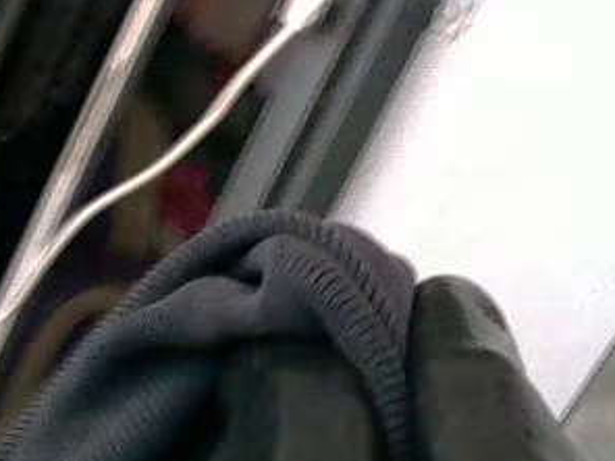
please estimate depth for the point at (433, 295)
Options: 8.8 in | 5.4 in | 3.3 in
3.3 in
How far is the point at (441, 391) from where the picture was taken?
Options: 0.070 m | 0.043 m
0.070 m
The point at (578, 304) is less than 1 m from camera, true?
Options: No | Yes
Yes
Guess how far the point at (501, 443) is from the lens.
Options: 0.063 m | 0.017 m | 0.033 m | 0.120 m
0.063 m
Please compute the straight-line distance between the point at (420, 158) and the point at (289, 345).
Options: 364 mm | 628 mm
628 mm
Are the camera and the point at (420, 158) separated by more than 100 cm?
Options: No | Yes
No
